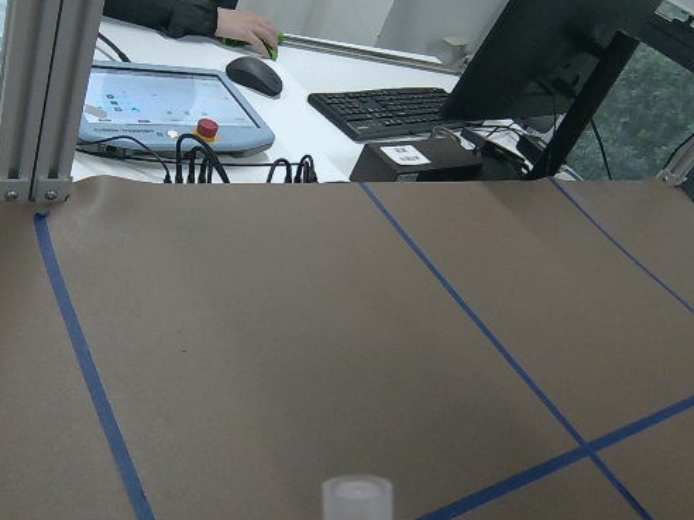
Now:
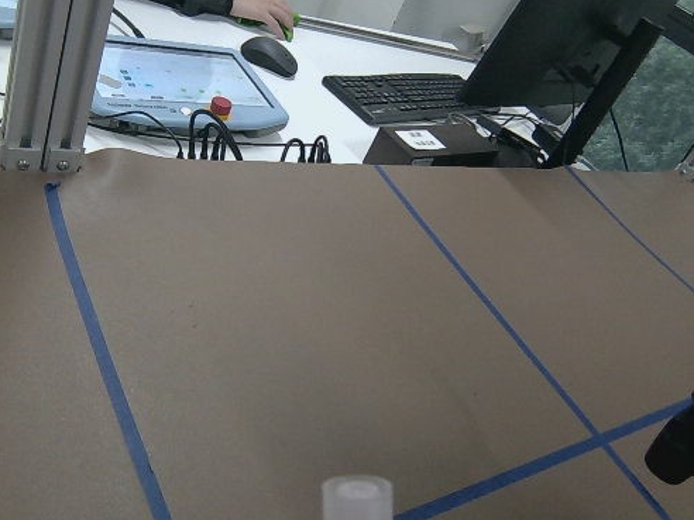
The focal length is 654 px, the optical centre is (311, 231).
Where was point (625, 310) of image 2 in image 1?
[610, 319]
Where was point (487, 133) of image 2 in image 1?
[471, 145]
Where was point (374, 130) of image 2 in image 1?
[359, 146]
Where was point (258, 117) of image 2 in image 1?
[245, 138]
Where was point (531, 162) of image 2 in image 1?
[515, 174]
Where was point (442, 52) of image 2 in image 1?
[425, 66]
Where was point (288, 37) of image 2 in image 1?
[273, 56]
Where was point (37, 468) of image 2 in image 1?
[31, 498]
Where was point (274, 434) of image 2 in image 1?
[264, 456]
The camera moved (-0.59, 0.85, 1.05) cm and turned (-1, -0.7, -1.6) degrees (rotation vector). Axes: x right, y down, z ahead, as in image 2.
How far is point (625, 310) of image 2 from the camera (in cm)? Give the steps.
Match in image 1: (610, 319)
Lens distortion: small
With the camera's turn undone = (610, 319) rotated by (1, 0.7, 1.6) degrees = (617, 316)
Shift in x = 617 - 625 = -8 px, too small to triangulate
Depth by eye ≈ 77.6 cm
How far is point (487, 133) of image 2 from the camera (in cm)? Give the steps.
Match in image 1: (471, 145)
Lens distortion: small
With the camera's turn undone = (471, 145) rotated by (1, 0.7, 1.6) degrees = (482, 138)
Shift in x = 482 - 487 = -5 px, too small to triangulate
Depth by eye ≈ 125.5 cm
